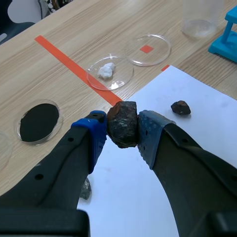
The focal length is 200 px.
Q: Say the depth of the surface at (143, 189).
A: Roughly 9.9 inches.
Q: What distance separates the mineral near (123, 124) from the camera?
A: Roughly 5.5 inches.
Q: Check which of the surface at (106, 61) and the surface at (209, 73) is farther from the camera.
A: The surface at (106, 61).
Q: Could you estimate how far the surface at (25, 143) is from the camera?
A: Roughly 12.4 inches.
